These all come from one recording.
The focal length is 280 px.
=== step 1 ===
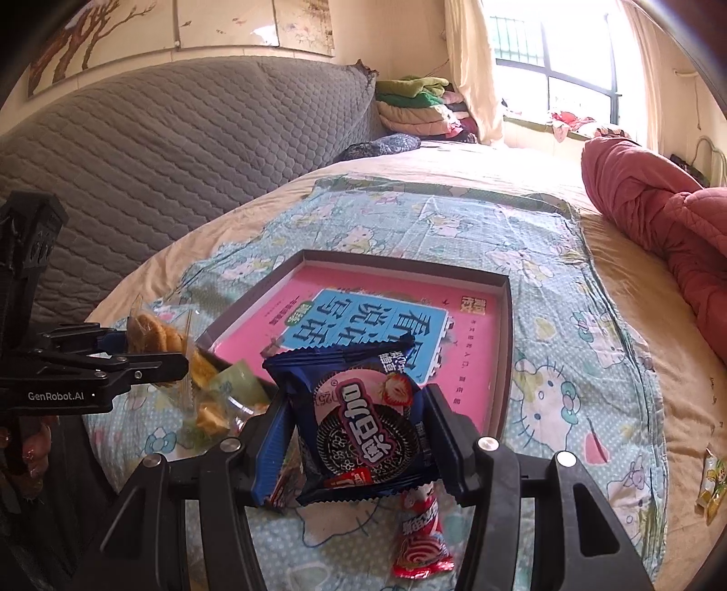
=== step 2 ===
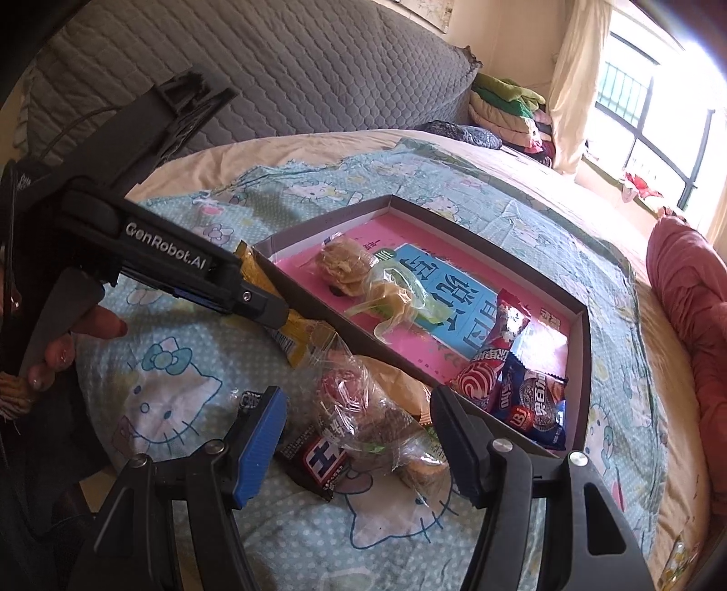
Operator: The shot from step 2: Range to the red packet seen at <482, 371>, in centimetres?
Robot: 17.7 cm or so.
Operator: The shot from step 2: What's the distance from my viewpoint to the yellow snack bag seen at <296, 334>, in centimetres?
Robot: About 18.7 cm.
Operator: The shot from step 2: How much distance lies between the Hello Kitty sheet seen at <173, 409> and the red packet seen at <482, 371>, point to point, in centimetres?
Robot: approx 20.6 cm
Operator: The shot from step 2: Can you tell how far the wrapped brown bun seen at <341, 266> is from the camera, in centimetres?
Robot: 22.9 cm or so.
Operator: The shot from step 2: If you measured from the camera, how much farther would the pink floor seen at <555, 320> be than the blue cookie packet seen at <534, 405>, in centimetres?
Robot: Approximately 11.3 cm.
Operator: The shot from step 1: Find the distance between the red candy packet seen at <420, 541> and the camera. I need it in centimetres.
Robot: Depth: 12.3 cm.
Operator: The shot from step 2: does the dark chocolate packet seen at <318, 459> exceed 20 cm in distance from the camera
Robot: Nope
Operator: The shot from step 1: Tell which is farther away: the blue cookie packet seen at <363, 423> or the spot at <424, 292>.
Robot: The spot at <424, 292>, it's more distant.
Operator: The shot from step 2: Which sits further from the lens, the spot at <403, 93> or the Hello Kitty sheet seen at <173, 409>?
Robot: That would be the spot at <403, 93>.
